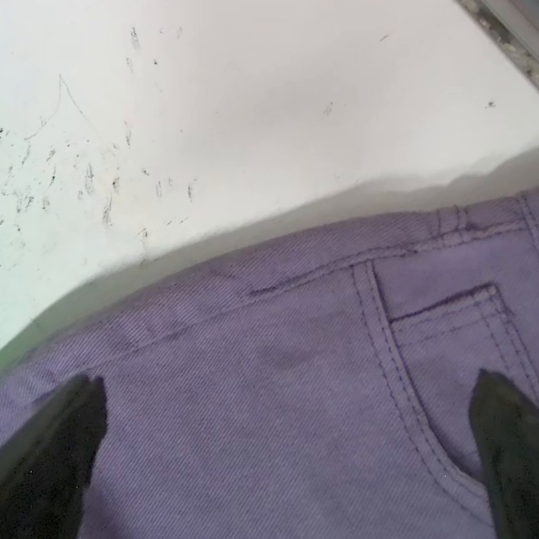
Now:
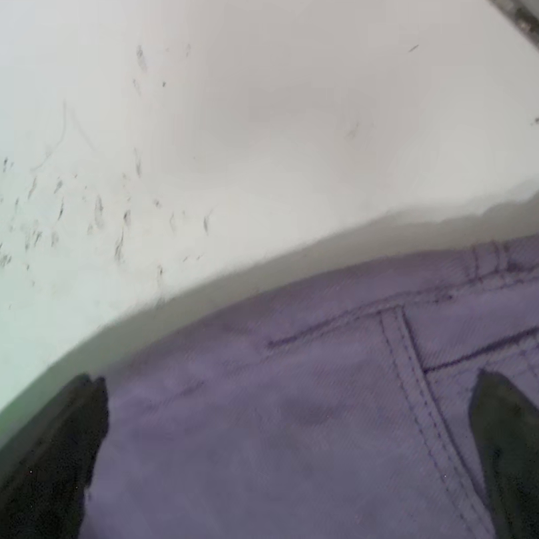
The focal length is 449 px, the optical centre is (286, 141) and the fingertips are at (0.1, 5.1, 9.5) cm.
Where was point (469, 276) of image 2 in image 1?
[432, 233]
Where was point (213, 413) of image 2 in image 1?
[195, 357]
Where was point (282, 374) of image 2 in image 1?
[261, 322]
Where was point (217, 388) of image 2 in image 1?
[200, 333]
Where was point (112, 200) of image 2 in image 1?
[102, 168]
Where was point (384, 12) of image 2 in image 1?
[360, 6]
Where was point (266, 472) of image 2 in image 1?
[243, 410]
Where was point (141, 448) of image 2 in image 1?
[126, 389]
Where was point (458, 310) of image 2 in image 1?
[421, 265]
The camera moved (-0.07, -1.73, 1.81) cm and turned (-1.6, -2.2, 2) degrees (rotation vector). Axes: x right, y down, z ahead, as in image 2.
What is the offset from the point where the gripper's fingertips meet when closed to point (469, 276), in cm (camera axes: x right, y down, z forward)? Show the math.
Match in image 1: (432, 233)
Lens distortion: small
With the camera's turn undone = (432, 233) rotated by (1.6, 2.2, -2) degrees = (453, 216)
Disparity in y = 216 − 276 = -60 px
Pixels from centre = 216 − 141 = 75 px
Depth = (focal length × move down − pixels from centre × move ahead) ÷ disparity = (449 × (-1.73) − 75 × 1.81) ÷ (-60) = (-776.77 − 135.75) ÷ (-60) = -912.52 ÷ (-60) = 15.2 cm
Right of the camera ≈ 6.2 cm
Down from the camera ≈ 4.2 cm
Offset = (right, down, depth) − fingertips = (6.2, 4.2, 15.2) − (0.1, 5.1, 9.5) = (6.1, -0.9, 5.7) cm
Between the fingers? no
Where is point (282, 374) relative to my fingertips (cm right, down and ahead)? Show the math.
Match in image 1: (261, 322)
Lens distortion: small
With the camera's turn undone = (261, 322) rotated by (1.6, 2.2, -2) degrees = (284, 308)
Disparity in y = 308 − 374 = -66 px
Pixels from centre = 308 − 141 = 167 px
Depth = (focal length × move down − pixels from centre × move ahead) ÷ disparity = (449 × (-1.73) − 167 × 1.81) ÷ (-66) = (-776.77 − 302.27) ÷ (-66) = -1079.04 ÷ (-66) = 16.3 cm
Right of the camera ≈ -0.2 cm
Down from the camera ≈ 7.9 cm
Offset = (right, down, depth) − fingertips = (-0.2, 7.9, 16.3) − (0.1, 5.1, 9.5) = (-0.3, 2.8, 6.8) cm
Between the fingers? no
